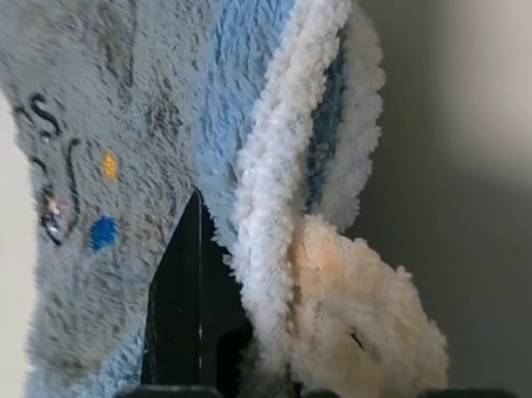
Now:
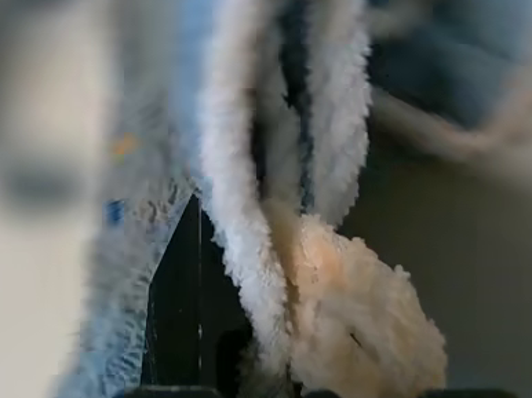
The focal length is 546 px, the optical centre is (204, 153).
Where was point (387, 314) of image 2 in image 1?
on the gripper
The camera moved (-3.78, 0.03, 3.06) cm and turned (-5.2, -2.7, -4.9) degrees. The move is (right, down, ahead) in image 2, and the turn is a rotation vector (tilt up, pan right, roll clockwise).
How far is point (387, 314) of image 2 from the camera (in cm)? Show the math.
Same point in image 1: it moves with the camera, so can't triangulate
Estimated depth ~ 8.5 cm
